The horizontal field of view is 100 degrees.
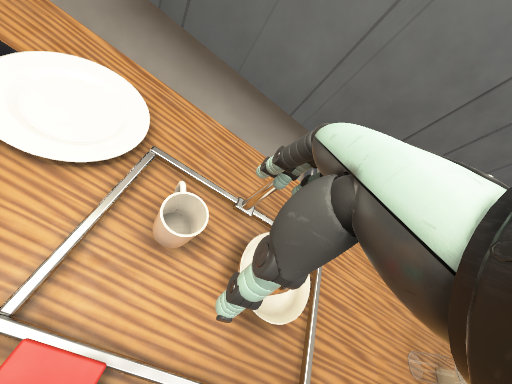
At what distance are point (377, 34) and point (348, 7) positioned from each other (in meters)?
0.104

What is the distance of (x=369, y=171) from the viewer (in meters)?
0.067

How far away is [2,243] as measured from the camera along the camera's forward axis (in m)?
0.299

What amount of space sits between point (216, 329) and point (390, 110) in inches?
31.13

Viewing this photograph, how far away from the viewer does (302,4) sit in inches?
22.32

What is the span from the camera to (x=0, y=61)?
37.7 centimetres

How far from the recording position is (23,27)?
17.34 inches

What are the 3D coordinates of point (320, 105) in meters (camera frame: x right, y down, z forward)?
(0.227, -0.304, 0.753)

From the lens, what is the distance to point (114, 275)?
0.350 metres

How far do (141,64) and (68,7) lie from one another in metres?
0.394

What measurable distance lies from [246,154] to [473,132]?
2.368 ft

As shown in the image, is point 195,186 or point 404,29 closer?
point 195,186

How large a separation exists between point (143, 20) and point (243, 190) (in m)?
1.069

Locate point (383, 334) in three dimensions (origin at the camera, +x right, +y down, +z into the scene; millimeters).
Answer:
(365, 408, 612)

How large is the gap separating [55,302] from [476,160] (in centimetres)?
116.3

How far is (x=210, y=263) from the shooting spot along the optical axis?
1.441ft

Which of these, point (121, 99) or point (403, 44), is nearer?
point (121, 99)

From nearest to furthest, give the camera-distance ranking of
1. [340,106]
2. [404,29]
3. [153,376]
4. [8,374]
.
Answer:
[8,374]
[153,376]
[404,29]
[340,106]

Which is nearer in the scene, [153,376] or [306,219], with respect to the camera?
[306,219]

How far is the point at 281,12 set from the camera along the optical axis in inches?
23.31

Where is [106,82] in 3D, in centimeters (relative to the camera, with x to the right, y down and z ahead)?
(-32.9, -24.1, 47.1)

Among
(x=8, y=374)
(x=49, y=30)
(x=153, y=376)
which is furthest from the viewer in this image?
(x=49, y=30)

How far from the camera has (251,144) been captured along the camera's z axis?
1407 mm
